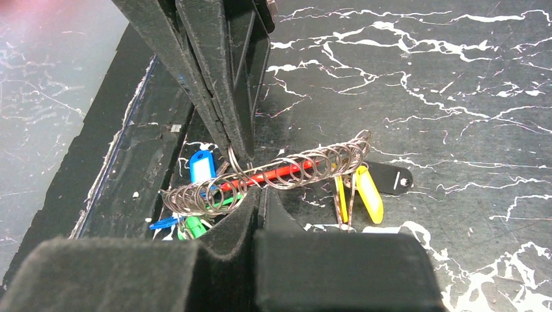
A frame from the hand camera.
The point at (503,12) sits 27.8 centimeters from the camera.
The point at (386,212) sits 21.4 centimeters from the camera.
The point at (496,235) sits 19.5 centimeters from the camera.
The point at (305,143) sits 25.0 centimeters from the camera.
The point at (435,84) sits 25.4 centimeters from the camera.
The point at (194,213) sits 17.2 centimeters from the camera.
